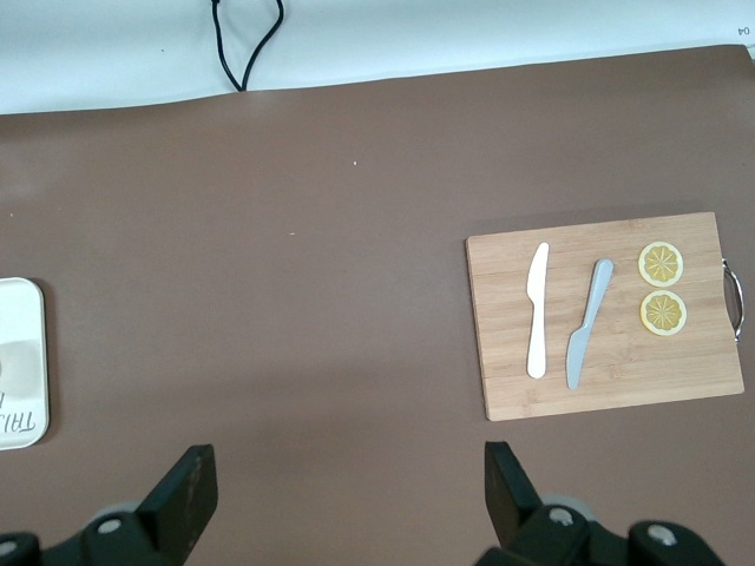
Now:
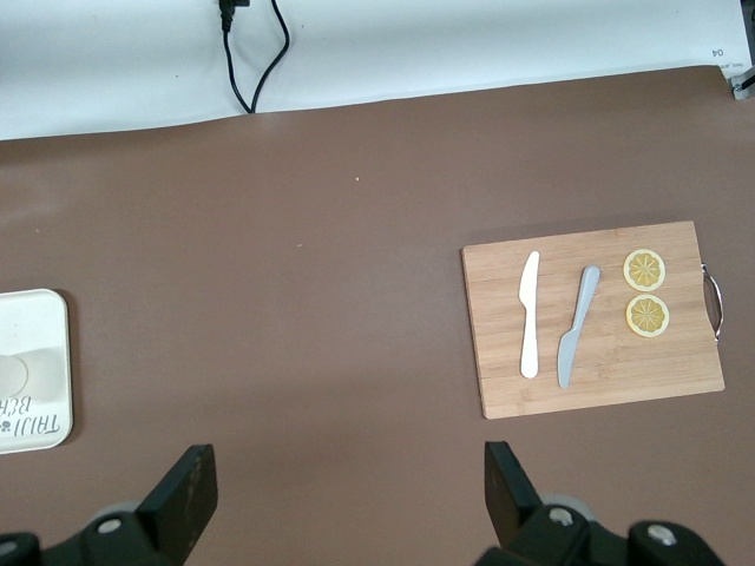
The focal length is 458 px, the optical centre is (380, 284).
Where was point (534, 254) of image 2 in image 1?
[544, 245]
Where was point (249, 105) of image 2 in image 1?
[240, 82]
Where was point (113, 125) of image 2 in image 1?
[94, 102]
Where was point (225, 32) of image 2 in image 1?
[215, 3]
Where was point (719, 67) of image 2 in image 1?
[745, 47]
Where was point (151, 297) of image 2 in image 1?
[134, 288]
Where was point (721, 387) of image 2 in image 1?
[740, 389]
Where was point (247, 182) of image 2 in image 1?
[236, 165]
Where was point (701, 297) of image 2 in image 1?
[721, 294]
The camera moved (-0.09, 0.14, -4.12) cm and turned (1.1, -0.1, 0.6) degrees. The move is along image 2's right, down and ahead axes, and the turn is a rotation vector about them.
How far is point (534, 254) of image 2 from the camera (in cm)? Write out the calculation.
Same point in image 1: (544, 245)
Lens distortion: small
Corrected for the turn = (544, 245) rotated by (-1.1, 0.1, -0.6) degrees = (544, 252)
Shift in x = 544 − 534 = 10 px
Pixels from centre = 544 − 380 = 164 px
Depth = (focal length × move right − pixels from centre × move ahead) / shift = (458 × (-0.09) − 164 × (-4.12)) / 10 = (-41.22 − (-675.68)) / 10 = 634.46 / 10 = 63.4 cm
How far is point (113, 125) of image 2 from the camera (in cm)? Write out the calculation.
Same point in image 1: (94, 102)
Lens distortion: small
Corrected for the turn = (94, 102) rotated by (-1.1, 0.1, -0.6) degrees = (95, 115)
Shift in x = 95 − 113 = -18 px
Pixels from centre = 95 − 380 = -285 px
Depth = (focal length × move right − pixels from centre × move ahead) / shift = (458 × (-0.09) − (-285) × (-4.12)) / (-18) = (-41.22 − 1174.2) / (-18) = -1215.42 / (-18) = 67.5 cm
